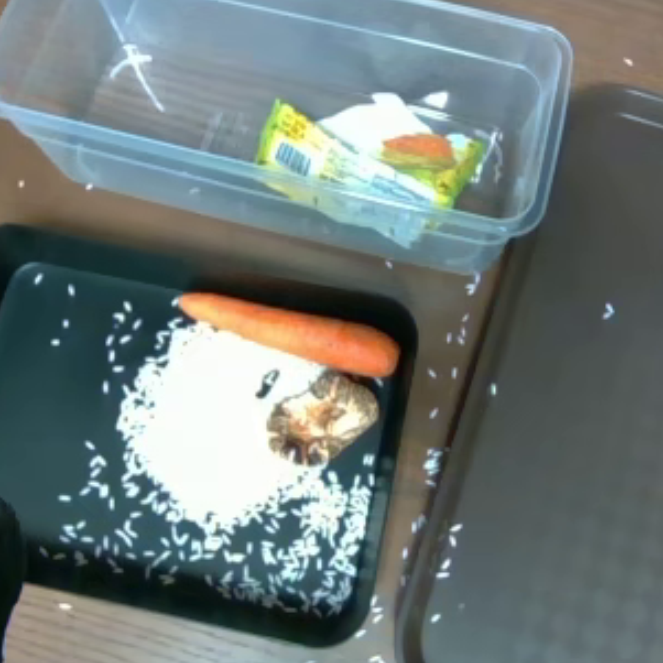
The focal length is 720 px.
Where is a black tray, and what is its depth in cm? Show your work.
Position in the image: (3, 410)
Edge pixels: (106, 597), (182, 258)
Apparent size = √((182 − 106)² + (597 − 258)²) = 347 px
Real size ≈ 19.8 cm
Depth = focal length × real size ÷ apparent size = 720 × 19.8 ÷ 347 = 41.1 cm
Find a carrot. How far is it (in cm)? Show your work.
Position in the image: (342, 344)
Edge pixels: (187, 314), (396, 357)
Apparent size = √((396 − 187)² + (357 − 314)²) = 213 px
Real size ≈ 12.8 cm
Depth = focal length × real size ÷ apparent size = 720 × 12.8 ÷ 213 = 43.3 cm
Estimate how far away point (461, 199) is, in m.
0.455
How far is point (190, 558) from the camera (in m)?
0.395
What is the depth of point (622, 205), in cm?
47.1
